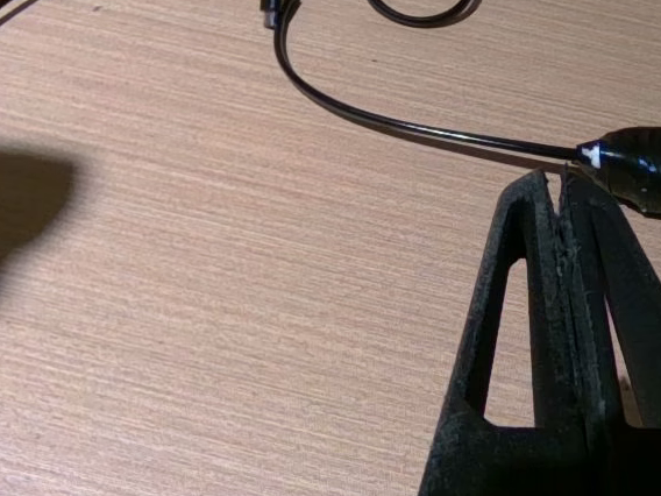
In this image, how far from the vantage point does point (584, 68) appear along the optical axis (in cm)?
29.9

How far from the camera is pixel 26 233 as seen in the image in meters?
0.28

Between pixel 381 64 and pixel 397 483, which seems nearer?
pixel 397 483

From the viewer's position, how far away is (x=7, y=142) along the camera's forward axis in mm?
308

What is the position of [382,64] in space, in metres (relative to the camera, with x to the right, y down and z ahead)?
(0.021, -0.076, 0.310)

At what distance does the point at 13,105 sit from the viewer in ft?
1.04

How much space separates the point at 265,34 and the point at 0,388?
6.53 inches

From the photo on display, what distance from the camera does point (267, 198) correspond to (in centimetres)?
27.9

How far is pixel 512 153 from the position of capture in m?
0.28

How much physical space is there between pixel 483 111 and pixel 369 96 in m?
0.05

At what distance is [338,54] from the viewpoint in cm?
31.6

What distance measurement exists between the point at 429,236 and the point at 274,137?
0.239 ft

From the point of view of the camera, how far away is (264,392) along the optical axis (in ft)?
0.79

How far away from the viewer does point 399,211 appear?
0.888 feet

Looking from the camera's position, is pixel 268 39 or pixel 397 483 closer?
pixel 397 483

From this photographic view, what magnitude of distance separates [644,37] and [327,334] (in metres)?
0.19

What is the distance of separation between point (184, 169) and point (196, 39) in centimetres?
6.7

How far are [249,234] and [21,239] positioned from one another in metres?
0.08

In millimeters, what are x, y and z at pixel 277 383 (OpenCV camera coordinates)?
(-15, 42, 243)

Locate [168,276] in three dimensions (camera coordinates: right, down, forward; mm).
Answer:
(-52, 9, 268)
